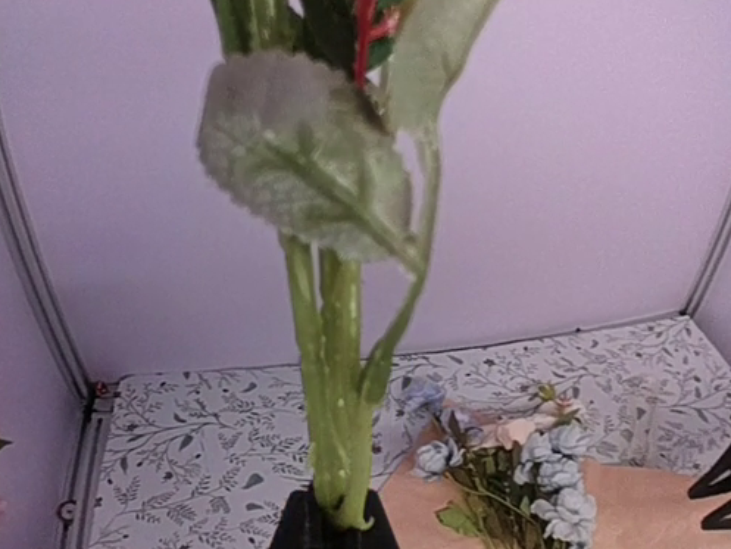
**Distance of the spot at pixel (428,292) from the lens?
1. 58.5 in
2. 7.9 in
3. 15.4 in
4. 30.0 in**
4.

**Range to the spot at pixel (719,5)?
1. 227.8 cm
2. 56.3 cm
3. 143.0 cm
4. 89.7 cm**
2.

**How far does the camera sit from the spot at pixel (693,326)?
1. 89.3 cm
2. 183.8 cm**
1.

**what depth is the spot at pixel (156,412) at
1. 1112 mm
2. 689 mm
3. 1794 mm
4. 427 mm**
2.

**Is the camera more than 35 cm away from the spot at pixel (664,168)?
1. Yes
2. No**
1.

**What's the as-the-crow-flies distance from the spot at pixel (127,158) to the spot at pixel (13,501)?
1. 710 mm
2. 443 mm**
2.

